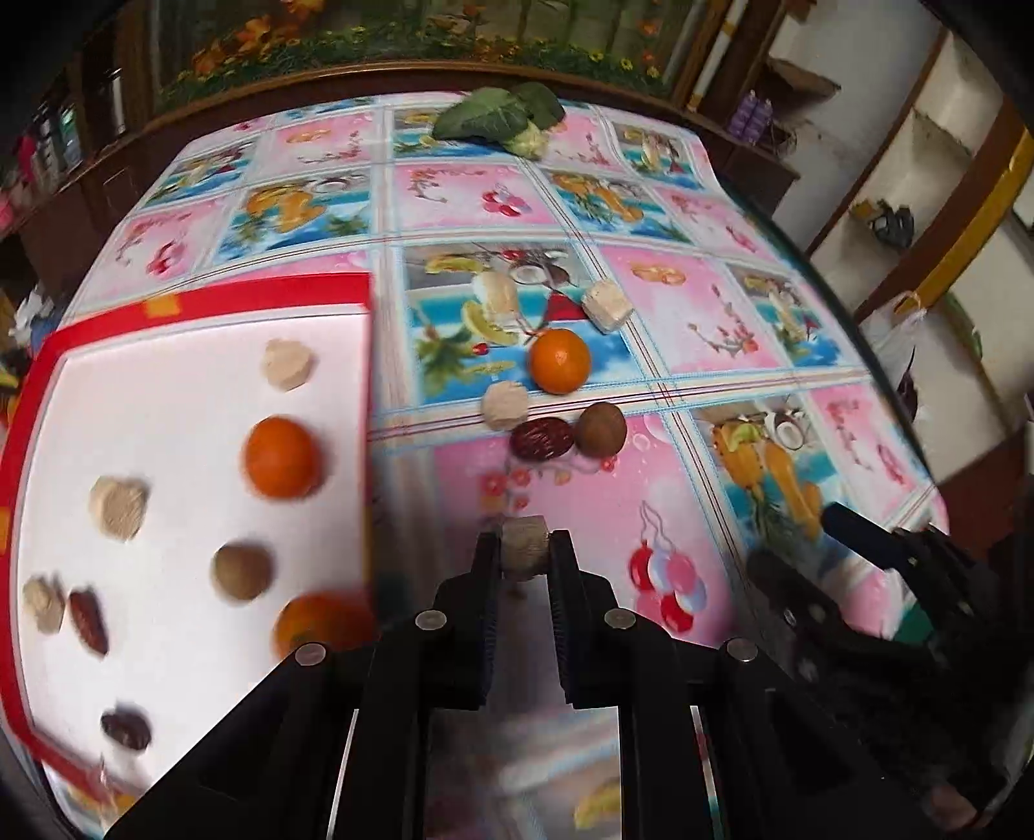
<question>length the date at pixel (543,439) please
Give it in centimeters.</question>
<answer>2.8 cm</answer>
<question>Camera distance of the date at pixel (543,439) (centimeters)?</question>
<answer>16.8 cm</answer>
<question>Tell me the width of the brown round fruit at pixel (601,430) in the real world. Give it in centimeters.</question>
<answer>2.3 cm</answer>
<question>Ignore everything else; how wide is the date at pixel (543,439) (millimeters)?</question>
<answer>18 mm</answer>
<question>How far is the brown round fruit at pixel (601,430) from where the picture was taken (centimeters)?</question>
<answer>17.1 cm</answer>
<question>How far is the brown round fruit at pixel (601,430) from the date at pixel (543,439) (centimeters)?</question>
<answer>2.6 cm</answer>
